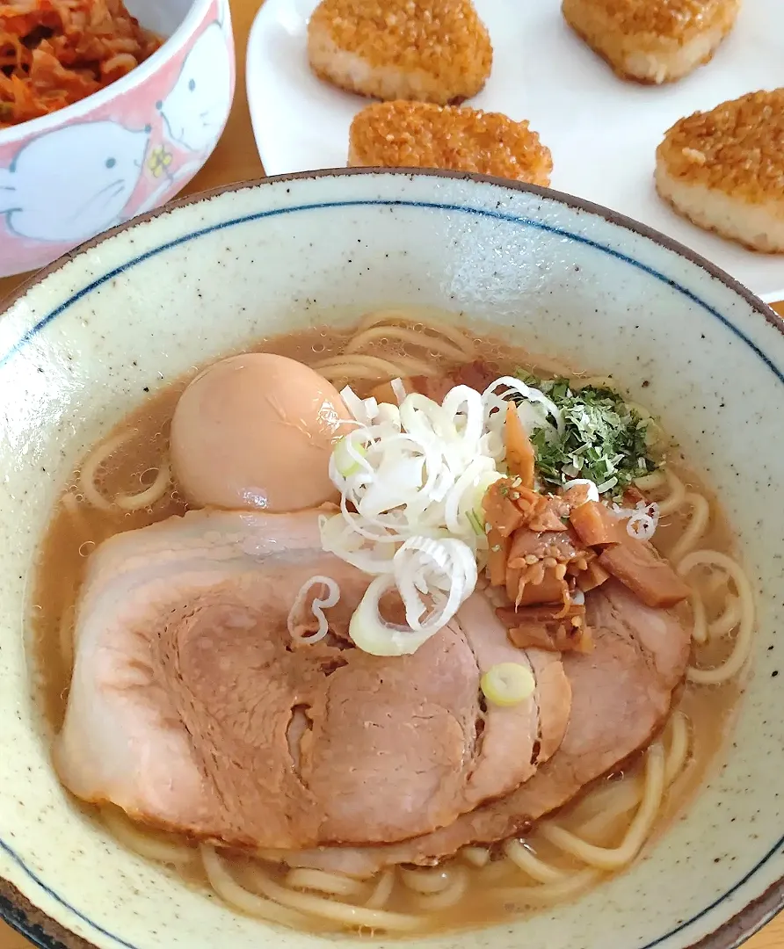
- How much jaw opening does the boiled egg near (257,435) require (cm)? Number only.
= 4
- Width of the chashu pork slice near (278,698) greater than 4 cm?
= Yes.
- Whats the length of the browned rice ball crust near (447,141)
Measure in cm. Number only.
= 6
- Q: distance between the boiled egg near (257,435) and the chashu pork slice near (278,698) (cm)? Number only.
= 7
